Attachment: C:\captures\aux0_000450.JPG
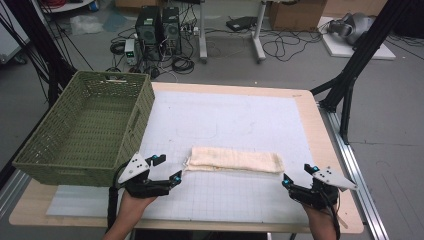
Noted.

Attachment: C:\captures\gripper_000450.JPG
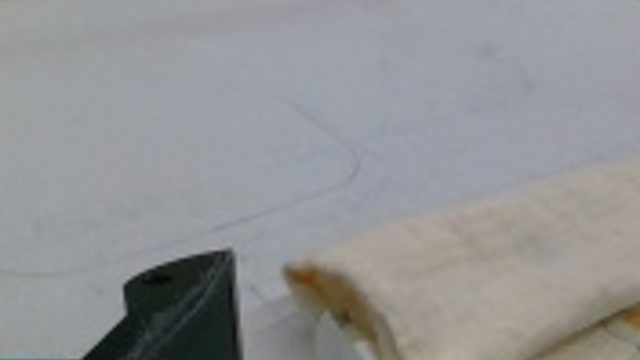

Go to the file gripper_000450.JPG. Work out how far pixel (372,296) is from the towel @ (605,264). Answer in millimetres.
83mm
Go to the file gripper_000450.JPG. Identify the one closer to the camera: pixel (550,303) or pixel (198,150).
Pixel (550,303)
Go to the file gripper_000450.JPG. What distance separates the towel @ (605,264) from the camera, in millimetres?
237mm
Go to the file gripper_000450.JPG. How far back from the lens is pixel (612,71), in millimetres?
432mm
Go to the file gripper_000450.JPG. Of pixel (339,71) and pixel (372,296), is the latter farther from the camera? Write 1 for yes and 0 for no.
0
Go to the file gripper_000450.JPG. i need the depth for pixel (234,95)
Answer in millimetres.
364mm
